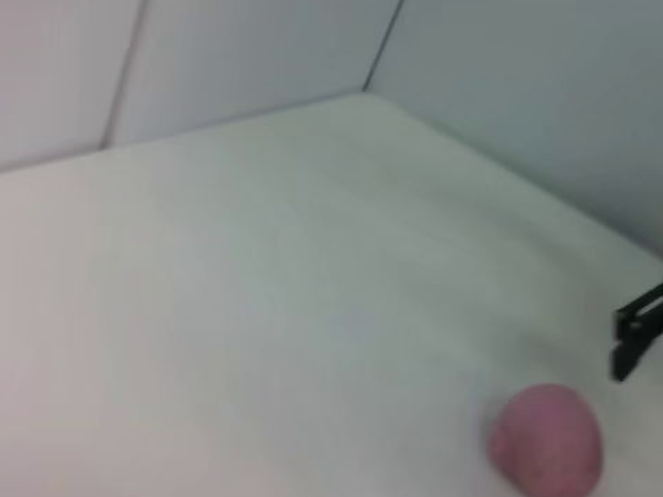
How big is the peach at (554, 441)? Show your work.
True size ≈ 6.1 cm
Edges: (512, 484), (589, 407)
Apparent size = √((589 − 512)² + (484 − 407)²) = 109 px
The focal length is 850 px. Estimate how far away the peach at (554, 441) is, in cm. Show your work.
Depth = focal length × true size ÷ apparent size = 850 × 6.1 ÷ 109 = 47.6 cm
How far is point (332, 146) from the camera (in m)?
0.793
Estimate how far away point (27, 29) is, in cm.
49.8
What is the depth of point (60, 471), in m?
0.376
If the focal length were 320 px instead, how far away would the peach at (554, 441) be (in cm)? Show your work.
Depth = focal length × true size ÷ apparent size = 320 × 6.1 ÷ 109 = 17.9 cm
